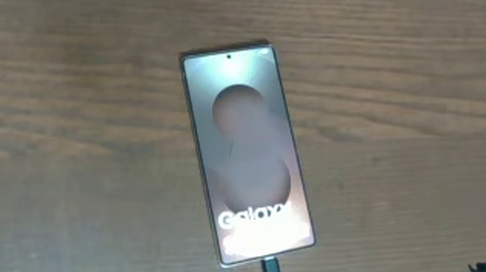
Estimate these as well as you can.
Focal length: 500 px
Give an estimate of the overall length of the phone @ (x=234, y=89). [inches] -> 6.4 in
